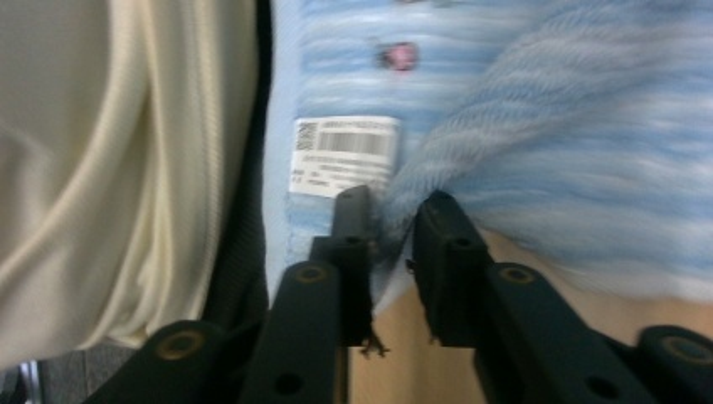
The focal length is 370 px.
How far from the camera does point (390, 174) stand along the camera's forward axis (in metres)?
0.112

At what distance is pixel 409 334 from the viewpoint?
0.121m

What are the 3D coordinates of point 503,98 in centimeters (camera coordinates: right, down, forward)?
(3.9, -2.7, 9.6)

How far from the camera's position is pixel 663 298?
0.105m

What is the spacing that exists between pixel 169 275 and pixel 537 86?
151 mm

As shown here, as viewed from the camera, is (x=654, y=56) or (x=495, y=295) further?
(x=654, y=56)

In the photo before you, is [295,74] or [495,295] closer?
[495,295]

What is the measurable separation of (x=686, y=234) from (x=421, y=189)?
0.072 metres

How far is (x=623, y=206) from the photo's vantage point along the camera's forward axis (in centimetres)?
9.8

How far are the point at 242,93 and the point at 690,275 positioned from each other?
0.159 m

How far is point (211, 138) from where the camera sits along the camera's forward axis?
0.142 m

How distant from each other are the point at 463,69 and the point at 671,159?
2.32 inches

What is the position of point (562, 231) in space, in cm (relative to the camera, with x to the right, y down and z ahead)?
(5.7, 0.8, 10.1)

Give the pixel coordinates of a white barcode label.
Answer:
[345,155]

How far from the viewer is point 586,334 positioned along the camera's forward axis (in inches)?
2.19

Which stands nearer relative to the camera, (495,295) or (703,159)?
(495,295)

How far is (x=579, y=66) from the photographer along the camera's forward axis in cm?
9.2

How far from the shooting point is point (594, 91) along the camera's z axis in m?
0.094
